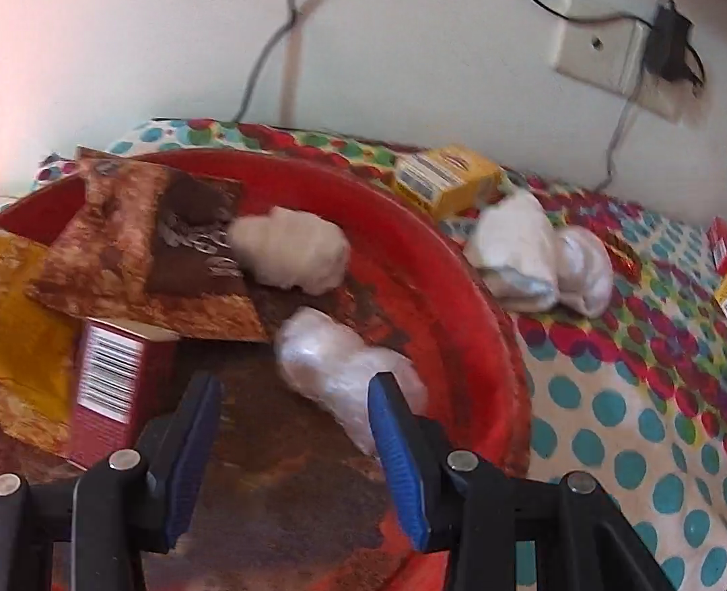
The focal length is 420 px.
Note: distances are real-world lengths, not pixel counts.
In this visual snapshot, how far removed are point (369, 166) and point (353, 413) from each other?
25.6 cm

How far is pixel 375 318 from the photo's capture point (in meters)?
0.236

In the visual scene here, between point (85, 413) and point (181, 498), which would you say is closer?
point (181, 498)

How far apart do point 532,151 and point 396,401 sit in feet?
1.274

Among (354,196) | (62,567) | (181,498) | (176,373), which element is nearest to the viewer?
(181,498)

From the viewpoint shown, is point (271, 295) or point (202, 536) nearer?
point (202, 536)

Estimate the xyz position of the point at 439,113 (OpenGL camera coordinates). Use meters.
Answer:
(0.082, 0.180, -0.384)

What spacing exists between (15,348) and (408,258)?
0.719 ft

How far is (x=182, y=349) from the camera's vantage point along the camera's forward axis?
0.198 meters

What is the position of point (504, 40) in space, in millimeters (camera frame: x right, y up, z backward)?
(145, 235, -323)

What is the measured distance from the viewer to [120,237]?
0.164m

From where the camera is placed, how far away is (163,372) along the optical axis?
0.470 feet

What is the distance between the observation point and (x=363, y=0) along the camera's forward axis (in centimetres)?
30.7

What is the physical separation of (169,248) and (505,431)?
17.2 centimetres

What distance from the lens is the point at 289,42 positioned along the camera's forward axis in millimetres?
337

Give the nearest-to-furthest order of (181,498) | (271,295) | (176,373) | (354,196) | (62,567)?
(181,498)
(62,567)
(176,373)
(271,295)
(354,196)

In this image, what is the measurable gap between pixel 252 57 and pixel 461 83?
208 mm

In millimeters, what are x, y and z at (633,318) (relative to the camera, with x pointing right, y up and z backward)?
(215, -21, -277)

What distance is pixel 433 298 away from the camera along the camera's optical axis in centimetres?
24.5

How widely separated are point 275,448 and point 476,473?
0.119 meters

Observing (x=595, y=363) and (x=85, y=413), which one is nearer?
(x=85, y=413)

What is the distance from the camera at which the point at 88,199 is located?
0.173 meters

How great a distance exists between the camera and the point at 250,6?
31.0cm
